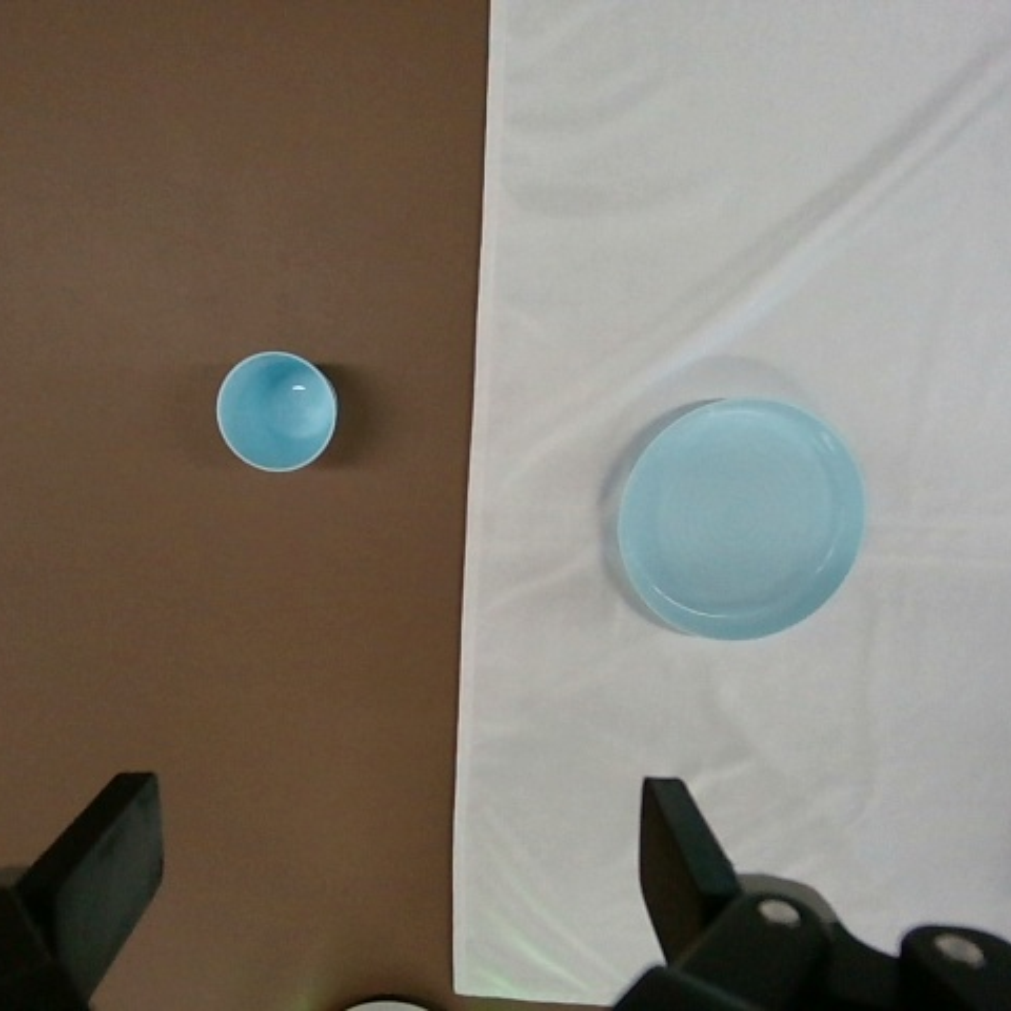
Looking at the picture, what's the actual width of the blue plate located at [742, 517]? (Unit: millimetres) 186
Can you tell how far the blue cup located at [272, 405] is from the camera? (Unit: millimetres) 582
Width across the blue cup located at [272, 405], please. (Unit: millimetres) 82
